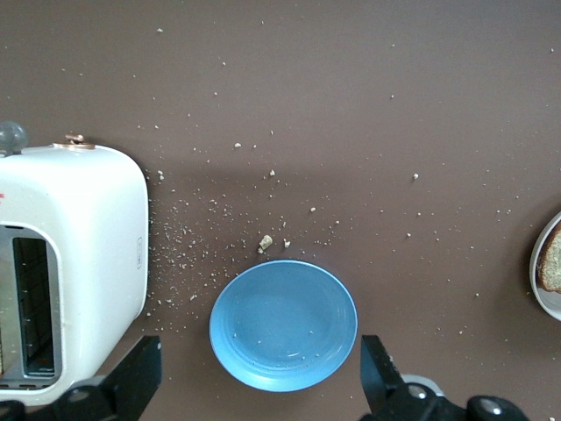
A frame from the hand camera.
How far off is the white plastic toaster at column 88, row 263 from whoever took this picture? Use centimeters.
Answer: 28.0 cm
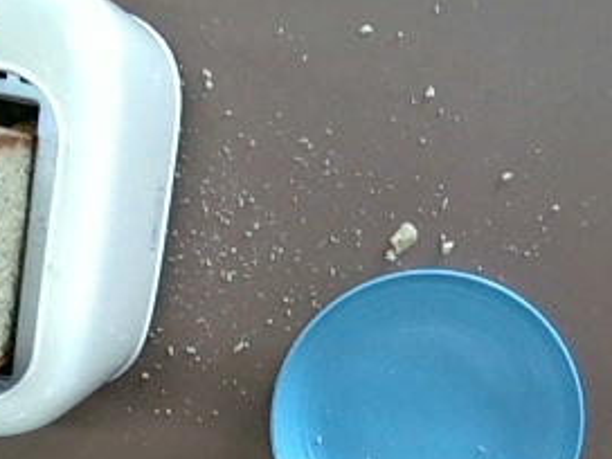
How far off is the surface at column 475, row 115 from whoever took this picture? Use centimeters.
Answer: 54.7 cm
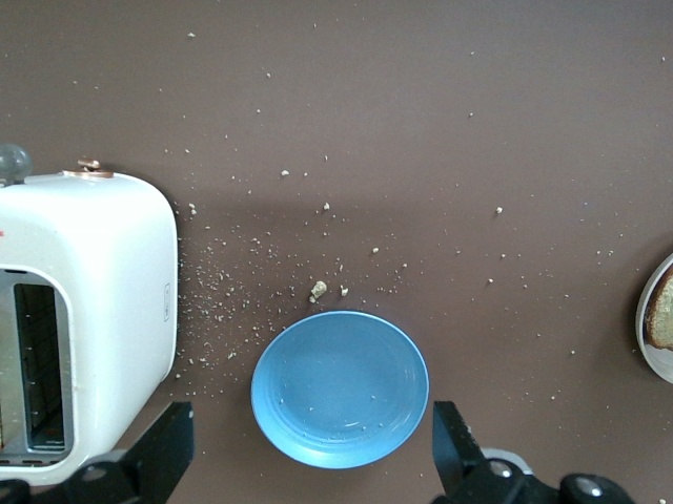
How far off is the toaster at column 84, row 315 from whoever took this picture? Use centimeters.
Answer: 26.8 cm
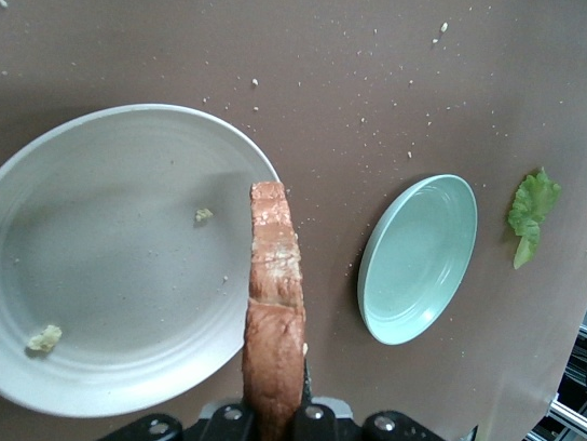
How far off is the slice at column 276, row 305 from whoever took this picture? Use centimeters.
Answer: 12.9 cm
